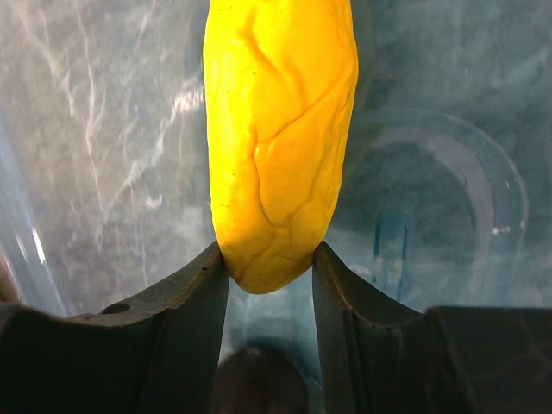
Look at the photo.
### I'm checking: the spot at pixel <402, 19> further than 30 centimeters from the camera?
No.

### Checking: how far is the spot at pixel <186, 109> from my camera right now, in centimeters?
About 16.2 centimeters.

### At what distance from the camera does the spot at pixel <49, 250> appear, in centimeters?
About 24.4 centimeters.

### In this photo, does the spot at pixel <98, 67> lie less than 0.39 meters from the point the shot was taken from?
Yes.

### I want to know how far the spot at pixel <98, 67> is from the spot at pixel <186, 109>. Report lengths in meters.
About 0.052 meters.

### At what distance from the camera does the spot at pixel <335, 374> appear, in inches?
About 3.1 inches.

